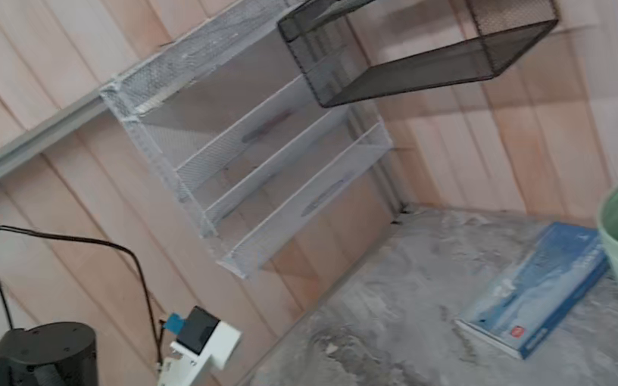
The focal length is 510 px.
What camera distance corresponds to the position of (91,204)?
29.30 inches

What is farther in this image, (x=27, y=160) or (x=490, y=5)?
(x=27, y=160)

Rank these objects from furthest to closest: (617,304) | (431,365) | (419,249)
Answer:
(419,249) > (431,365) > (617,304)

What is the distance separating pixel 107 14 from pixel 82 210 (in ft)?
0.84

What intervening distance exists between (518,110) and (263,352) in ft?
1.78

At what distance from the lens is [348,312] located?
2.596 ft

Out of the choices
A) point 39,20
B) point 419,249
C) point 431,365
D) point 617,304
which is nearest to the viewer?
point 617,304

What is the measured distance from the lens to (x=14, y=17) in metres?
0.68

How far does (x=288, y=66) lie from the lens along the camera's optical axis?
836 millimetres

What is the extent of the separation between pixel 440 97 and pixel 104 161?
1.638 feet

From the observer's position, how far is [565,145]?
64.4 cm

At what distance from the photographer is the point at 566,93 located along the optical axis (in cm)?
60.3

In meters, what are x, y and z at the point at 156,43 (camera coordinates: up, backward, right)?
(0.202, -0.764, -0.221)

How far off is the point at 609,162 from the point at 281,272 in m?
0.52

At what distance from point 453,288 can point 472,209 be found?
18.3cm

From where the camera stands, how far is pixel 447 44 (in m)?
0.69

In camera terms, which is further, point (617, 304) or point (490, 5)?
point (490, 5)

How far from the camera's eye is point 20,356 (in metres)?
0.35

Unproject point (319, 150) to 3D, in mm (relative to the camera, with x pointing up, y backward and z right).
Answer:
(64, -850, 18)

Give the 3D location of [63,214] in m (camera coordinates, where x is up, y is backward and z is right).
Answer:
(-0.030, -0.728, -0.341)

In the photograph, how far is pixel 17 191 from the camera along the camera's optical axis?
70.2cm

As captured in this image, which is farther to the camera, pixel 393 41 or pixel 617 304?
pixel 393 41

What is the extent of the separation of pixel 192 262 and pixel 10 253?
24.2 centimetres
